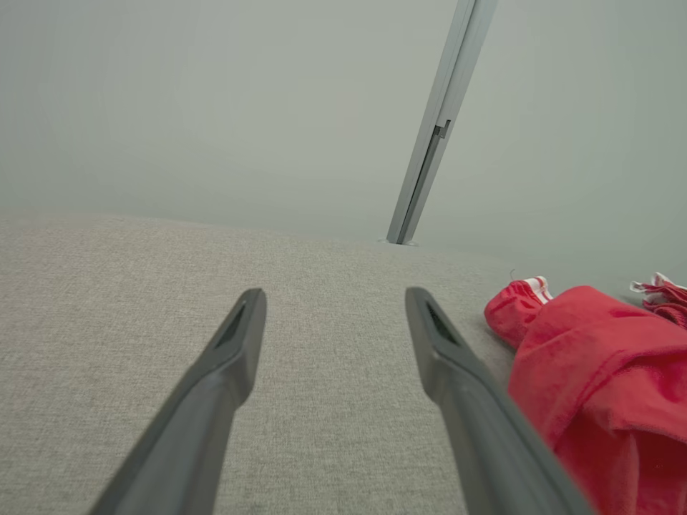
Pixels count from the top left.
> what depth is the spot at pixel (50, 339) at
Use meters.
0.211 m
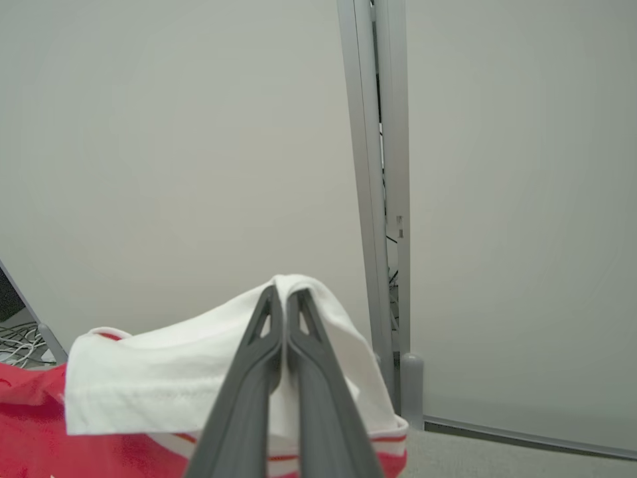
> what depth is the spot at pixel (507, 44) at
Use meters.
0.373 m
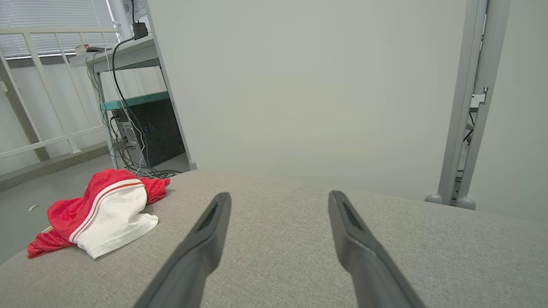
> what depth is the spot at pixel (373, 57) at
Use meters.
0.588 m
